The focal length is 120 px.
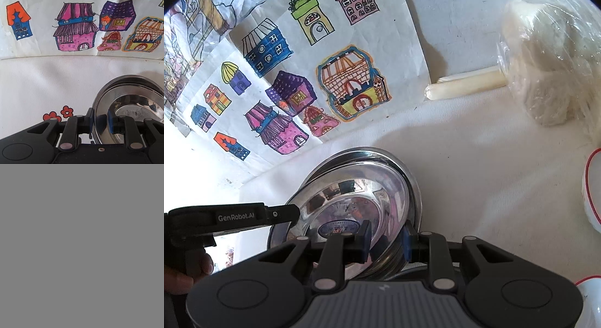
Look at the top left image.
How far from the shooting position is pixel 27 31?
186mm

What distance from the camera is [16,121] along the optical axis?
0.188 metres

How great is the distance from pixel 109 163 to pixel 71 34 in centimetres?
20.4

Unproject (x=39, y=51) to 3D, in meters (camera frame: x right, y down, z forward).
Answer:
(-0.092, -0.063, 0.238)

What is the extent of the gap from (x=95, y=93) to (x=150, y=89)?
0.329 feet

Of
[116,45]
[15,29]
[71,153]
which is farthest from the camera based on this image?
[116,45]

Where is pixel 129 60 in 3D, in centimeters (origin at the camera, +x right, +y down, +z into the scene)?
(10.8, -5.1, 25.7)

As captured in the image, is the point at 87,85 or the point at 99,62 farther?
the point at 99,62

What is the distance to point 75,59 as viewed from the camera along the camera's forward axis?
25.0 cm

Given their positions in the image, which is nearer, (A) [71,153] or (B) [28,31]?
(A) [71,153]

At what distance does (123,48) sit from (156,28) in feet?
0.271

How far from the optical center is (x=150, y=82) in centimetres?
18.3

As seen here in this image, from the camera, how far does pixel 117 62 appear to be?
0.253 m

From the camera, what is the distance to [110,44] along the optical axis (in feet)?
0.753

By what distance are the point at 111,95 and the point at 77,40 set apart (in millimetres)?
121

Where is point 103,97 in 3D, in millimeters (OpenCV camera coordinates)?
(31, 23, 174)

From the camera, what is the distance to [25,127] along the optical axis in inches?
7.31

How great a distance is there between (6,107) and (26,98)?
0.049m

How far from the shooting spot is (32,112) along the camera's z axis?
19.8 centimetres

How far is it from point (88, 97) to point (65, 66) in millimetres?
79

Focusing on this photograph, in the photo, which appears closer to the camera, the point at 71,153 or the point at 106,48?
the point at 71,153

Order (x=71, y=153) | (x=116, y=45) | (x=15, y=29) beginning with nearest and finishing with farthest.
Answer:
1. (x=71, y=153)
2. (x=15, y=29)
3. (x=116, y=45)

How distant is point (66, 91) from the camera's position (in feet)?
0.720
